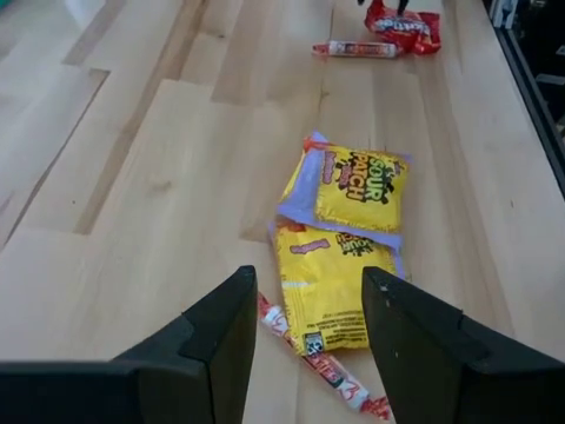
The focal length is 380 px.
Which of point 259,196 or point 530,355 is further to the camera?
point 259,196

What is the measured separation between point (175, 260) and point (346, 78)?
22.2 centimetres

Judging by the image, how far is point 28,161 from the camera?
0.821 ft

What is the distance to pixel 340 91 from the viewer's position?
326mm

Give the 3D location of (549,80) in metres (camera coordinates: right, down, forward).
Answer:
(0.388, -0.191, 0.557)

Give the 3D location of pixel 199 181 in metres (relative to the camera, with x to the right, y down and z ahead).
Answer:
(-0.056, -0.020, 0.255)

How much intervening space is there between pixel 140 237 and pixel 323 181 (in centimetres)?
11.8

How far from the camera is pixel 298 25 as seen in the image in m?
0.380

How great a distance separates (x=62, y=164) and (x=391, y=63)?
29.1 cm

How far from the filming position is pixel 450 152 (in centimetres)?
29.7

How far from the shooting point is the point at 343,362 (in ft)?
0.646

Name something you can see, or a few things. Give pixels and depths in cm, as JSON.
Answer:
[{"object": "thin pinkish stick", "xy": [330, 371], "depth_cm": 19.0}]

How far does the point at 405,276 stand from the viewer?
23.0 cm

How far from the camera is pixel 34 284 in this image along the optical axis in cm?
20.4

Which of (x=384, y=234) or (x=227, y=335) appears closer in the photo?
(x=227, y=335)

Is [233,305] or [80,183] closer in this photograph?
[233,305]

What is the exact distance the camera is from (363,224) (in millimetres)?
234

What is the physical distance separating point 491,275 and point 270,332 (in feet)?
0.468
